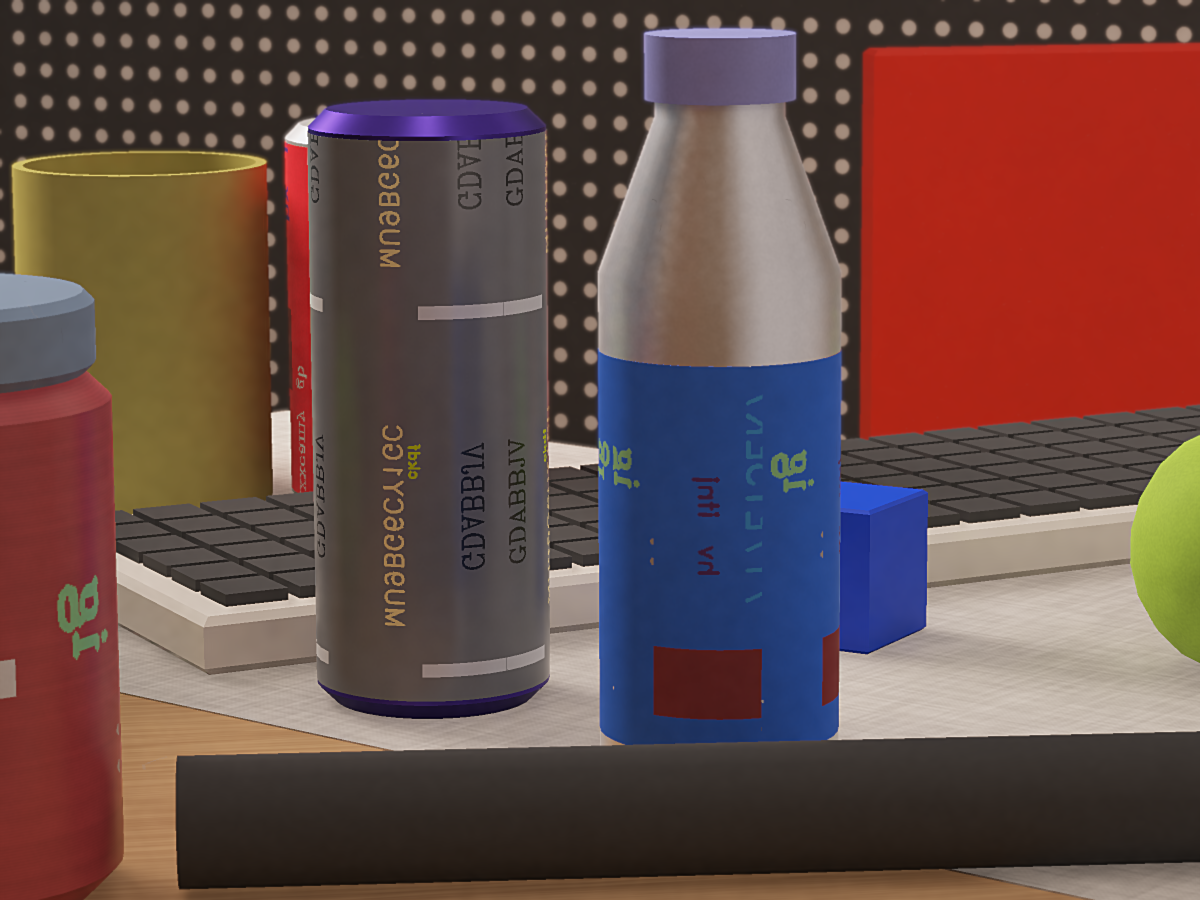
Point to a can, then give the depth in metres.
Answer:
(430, 405), 0.815 metres

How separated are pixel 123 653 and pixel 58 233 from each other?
195 millimetres

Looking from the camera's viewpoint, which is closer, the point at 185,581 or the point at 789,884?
the point at 789,884

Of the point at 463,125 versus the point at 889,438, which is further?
the point at 889,438

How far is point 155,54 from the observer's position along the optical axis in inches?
194.83

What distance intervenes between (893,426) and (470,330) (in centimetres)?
224.4

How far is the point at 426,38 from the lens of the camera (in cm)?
477.3

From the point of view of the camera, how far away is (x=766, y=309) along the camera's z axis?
72.5 cm

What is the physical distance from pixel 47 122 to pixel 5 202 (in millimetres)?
133

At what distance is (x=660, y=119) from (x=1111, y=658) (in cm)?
21.8

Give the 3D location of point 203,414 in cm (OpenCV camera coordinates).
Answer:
(-11.3, -1.0, 106.2)

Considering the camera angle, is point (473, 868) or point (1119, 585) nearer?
point (473, 868)

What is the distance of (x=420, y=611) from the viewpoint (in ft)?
2.699

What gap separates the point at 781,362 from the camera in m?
0.728

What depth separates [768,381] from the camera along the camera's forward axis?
72.8 centimetres

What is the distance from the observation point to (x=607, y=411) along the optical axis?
2.436 ft

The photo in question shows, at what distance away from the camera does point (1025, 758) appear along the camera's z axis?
2.309ft

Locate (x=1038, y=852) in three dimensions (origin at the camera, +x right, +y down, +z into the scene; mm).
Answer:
(83, 76, 704)

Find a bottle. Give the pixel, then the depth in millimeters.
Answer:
[719, 413], 727 millimeters
